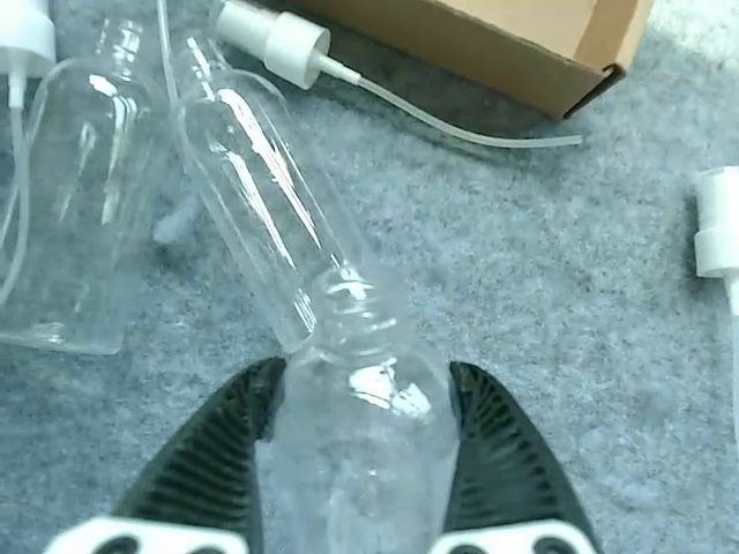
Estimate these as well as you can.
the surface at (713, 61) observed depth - 0.228 meters.
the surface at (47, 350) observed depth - 0.186 meters.
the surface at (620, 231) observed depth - 0.213 meters.
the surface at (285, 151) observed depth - 0.171 meters.
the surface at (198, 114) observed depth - 0.177 meters.
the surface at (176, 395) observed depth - 0.188 meters.
